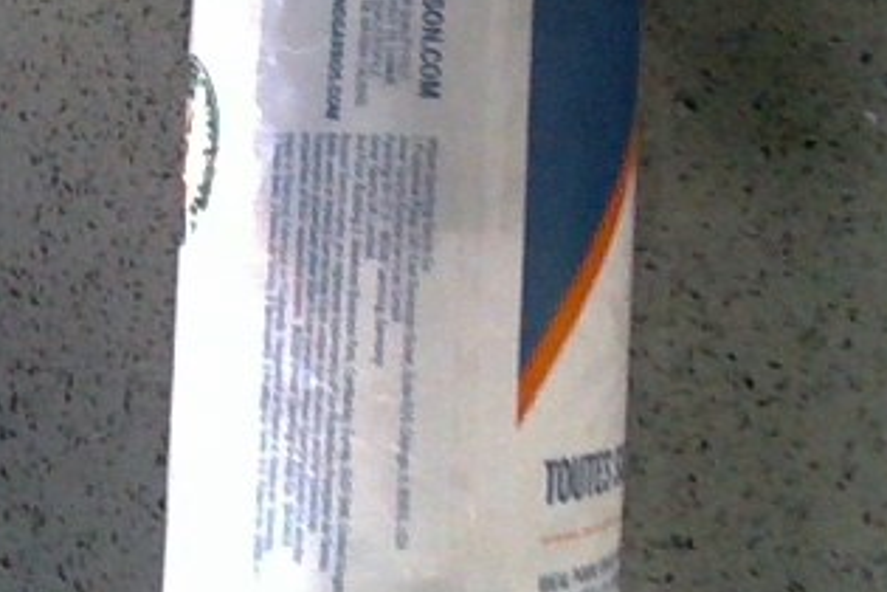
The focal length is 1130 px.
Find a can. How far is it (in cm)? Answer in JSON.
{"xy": [404, 291], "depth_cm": 15.3}
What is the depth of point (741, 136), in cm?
20.5
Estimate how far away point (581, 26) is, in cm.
15.9
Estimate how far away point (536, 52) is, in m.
0.16
